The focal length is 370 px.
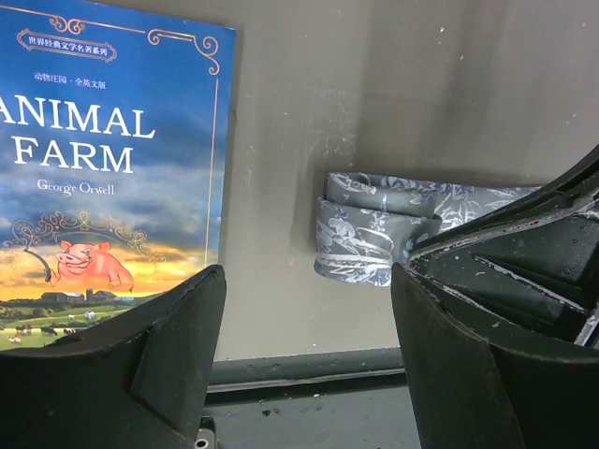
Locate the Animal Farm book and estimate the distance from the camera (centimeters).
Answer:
(112, 159), 18.5 centimeters

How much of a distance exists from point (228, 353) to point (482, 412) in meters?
0.211

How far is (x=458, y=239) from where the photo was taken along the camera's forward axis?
0.175 meters

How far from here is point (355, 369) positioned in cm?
29.5

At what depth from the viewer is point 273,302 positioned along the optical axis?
249mm

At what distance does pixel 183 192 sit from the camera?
7.83 inches

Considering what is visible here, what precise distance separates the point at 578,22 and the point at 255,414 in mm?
350

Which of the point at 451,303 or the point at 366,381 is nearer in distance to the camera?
the point at 451,303

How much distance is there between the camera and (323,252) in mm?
212

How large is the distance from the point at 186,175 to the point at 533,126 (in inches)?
9.04

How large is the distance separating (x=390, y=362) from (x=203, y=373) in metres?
0.218

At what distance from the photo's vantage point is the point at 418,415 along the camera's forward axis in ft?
0.363

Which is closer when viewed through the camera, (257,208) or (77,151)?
(77,151)

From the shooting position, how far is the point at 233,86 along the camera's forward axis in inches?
7.71

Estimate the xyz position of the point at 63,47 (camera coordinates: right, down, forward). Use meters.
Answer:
(-0.109, -0.080, 0.163)

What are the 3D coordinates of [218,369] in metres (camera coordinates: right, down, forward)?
(-0.061, 0.103, 0.259)

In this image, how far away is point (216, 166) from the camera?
0.652 ft
